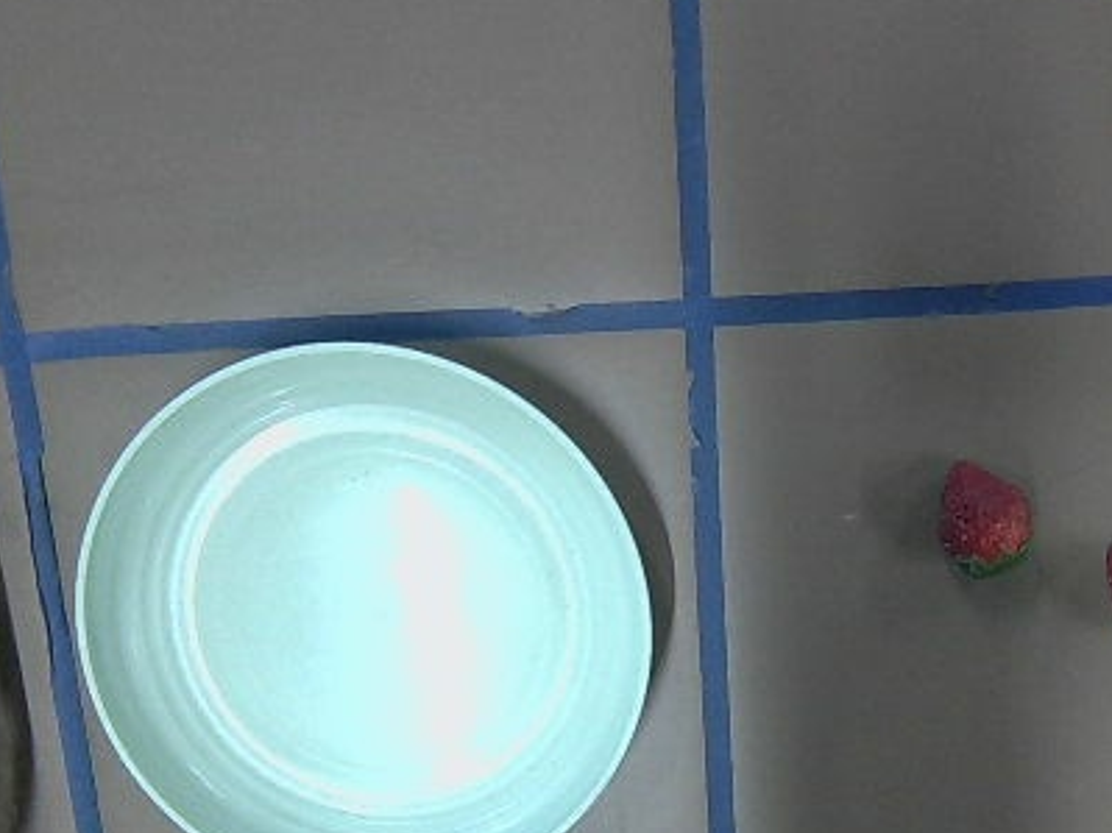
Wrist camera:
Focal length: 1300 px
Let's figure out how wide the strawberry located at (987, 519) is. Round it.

3 cm

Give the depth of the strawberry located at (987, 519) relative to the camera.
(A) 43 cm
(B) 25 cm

A

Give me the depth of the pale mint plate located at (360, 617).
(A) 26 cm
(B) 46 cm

B

